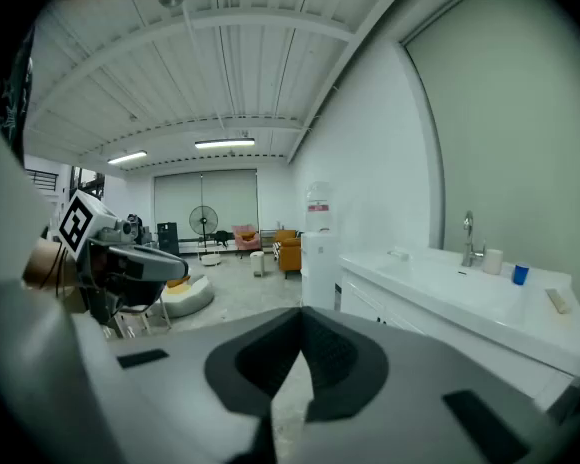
Operator: Which sits closer to the camera, the point at (271,209) or the point at (284,267), in this frame? Tell me briefly.
Robot: Going with the point at (284,267).
Operator: Report the depth value at the point at (226,219). Tell me briefly.
Robot: 4.48 metres from the camera.
Operator: In this picture, how far from the camera is the point at (169,298)? Tell me briefly.
Robot: It's about 1.35 metres away.
Operator: Depth-wise, how much farther is the point at (239,178) than the point at (268,260)? Tell me briefly.
Robot: By about 0.87 metres.
Operator: What's the depth to the point at (317,253)? Tell me briefly.
Robot: Close to 1.35 metres.
Operator: how far apart the point at (239,178) and the point at (271,209)
Tell me briefly.
Robot: Approximately 1.39 metres.
